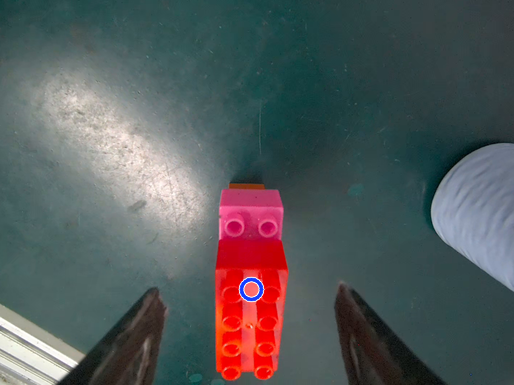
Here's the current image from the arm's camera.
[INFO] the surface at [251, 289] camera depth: 11.3 centimetres
